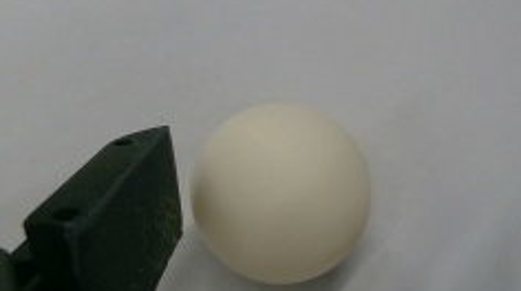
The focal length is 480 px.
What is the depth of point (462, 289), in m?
0.127
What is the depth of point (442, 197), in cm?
13.7
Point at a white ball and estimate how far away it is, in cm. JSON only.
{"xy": [281, 192], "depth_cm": 9.1}
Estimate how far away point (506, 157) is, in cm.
14.6
